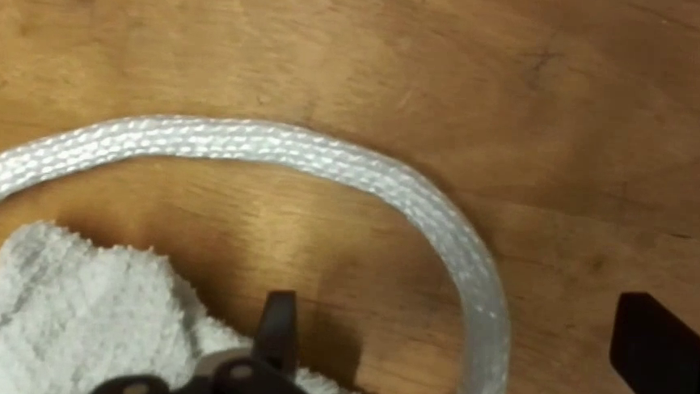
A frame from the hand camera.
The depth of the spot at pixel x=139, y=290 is 16.2cm.
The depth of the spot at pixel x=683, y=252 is 18.6cm.
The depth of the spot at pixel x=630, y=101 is 18.3cm.
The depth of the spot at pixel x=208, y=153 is 19.5cm.
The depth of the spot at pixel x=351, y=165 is 18.9cm.
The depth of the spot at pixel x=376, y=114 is 19.3cm.
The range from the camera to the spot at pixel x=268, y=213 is 20.1cm.
